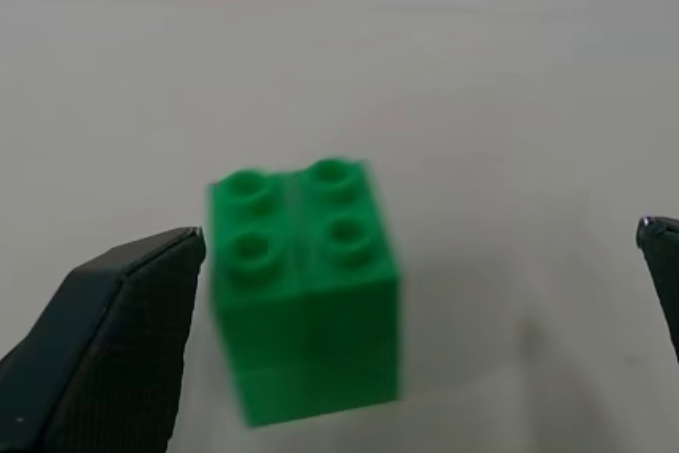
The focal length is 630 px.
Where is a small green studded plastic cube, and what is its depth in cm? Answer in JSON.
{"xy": [306, 291], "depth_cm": 10.6}
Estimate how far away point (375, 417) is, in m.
0.129
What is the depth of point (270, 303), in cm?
10.6
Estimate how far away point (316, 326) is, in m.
0.111
